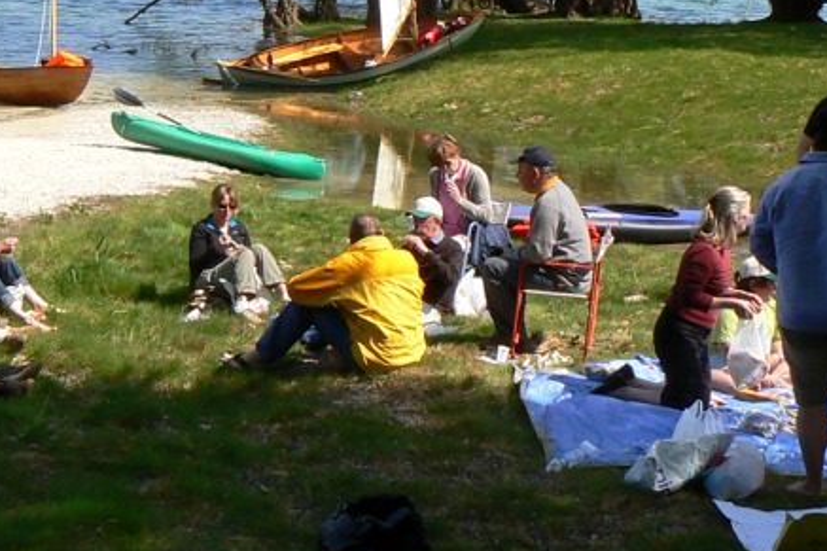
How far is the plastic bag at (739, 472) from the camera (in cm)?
814.1
